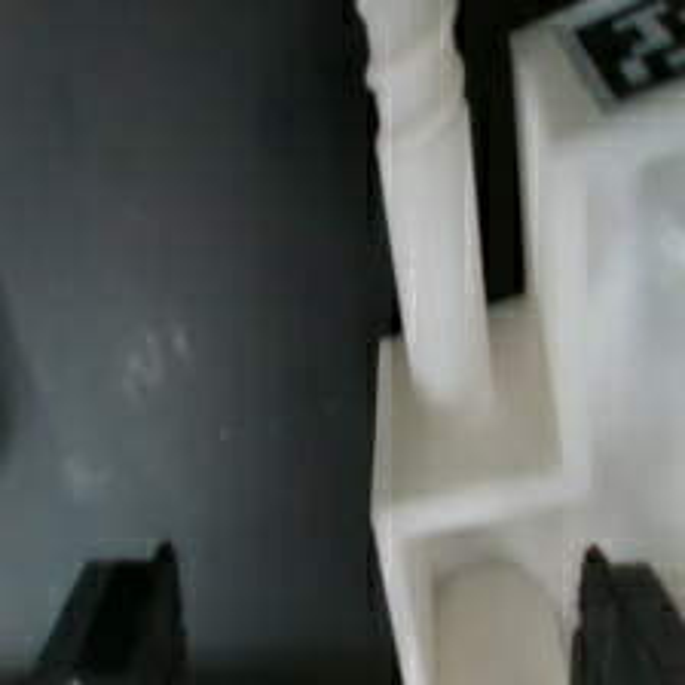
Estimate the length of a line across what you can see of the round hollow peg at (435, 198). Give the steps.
Real span: about 1.4 cm
Edges: (387, 204), (471, 194)
Span in pixels = sqrt((471 - 387)^2 + (204 - 194)^2) = 85 px
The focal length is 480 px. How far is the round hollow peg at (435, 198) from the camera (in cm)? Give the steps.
Distance = focal length * real span / span in pixels = 480 * 1.4 / 85 = 7.9 cm
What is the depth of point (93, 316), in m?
0.12
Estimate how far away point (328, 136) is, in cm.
9.6
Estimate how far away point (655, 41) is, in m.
0.07
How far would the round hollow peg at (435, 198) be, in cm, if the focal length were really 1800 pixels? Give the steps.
Distance = focal length * real span / span in pixels = 1800 * 1.4 / 85 = 29.6 cm
